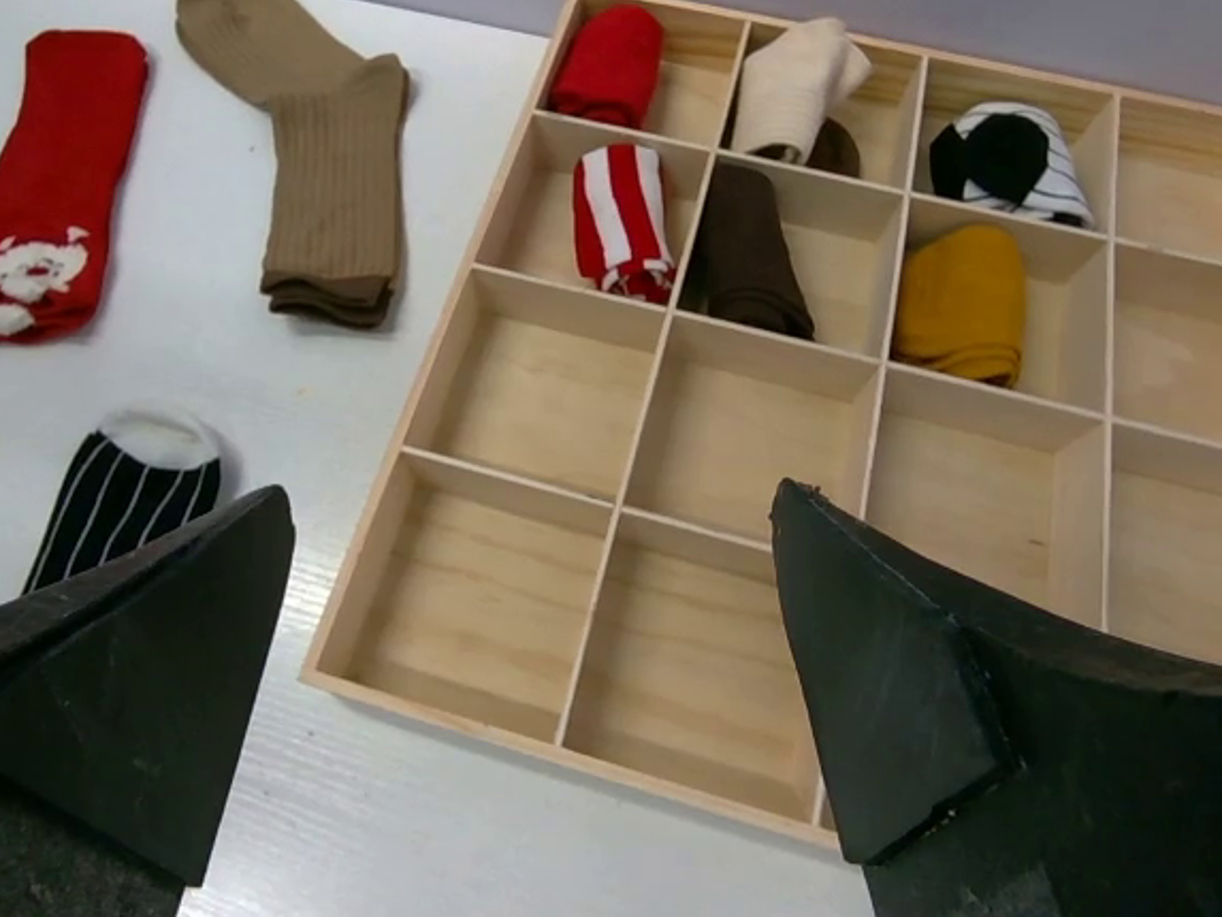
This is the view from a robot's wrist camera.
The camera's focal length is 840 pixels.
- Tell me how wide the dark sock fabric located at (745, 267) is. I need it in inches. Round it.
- 2 inches.
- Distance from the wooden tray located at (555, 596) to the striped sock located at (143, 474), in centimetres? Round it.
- 22 centimetres.
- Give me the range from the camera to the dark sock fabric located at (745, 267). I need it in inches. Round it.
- 17 inches.
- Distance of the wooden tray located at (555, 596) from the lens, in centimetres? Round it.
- 42 centimetres.
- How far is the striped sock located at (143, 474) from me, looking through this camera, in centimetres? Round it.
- 44 centimetres.
